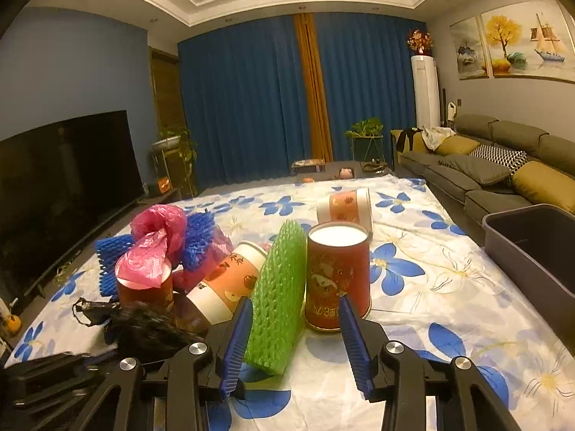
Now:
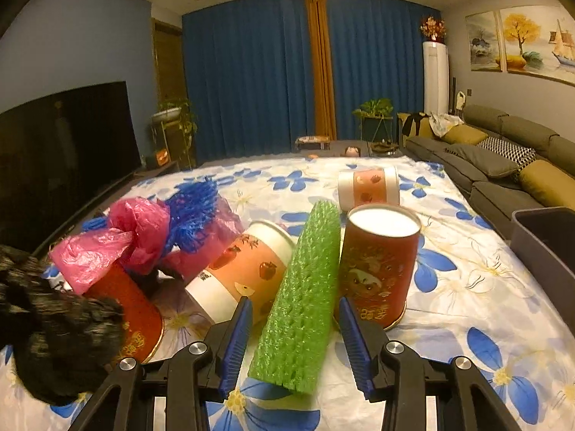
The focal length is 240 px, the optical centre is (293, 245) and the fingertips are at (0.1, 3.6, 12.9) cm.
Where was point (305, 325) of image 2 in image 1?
[270, 316]
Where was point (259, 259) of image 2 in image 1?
[244, 273]
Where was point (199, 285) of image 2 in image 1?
[197, 293]
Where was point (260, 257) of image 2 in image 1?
[245, 271]
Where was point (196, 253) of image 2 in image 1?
[196, 271]
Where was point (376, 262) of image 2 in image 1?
[330, 268]
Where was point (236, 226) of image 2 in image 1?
[228, 247]
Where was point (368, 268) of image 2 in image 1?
[324, 273]
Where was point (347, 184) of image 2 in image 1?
[324, 206]
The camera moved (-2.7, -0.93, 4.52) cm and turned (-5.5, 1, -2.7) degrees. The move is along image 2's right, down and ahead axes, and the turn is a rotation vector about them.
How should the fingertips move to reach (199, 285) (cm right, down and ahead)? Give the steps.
Match in image 1: (197, 293)
Lens distortion: too large to triangulate
Depth ≈ 15.3 cm
Right of the camera ≈ -6.4 cm
Down from the camera ≈ 2.7 cm
From the fingertips = (right, down, depth) − fingertips = (-6.4, 2.7, 15.3) − (0.1, 3.6, 12.9) = (-6.5, -0.9, 2.4) cm
Would closing now pinch that exact spot? no
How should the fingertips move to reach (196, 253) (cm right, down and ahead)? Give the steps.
Match in image 1: (196, 271)
Lens distortion: too large to triangulate
Depth ≈ 17.5 cm
Right of the camera ≈ -7.5 cm
Down from the camera ≈ 0.6 cm
From the fingertips = (right, down, depth) − fingertips = (-7.5, 0.6, 17.5) − (0.1, 3.6, 12.9) = (-7.6, -3.0, 4.6) cm
Would closing now pinch that exact spot? no
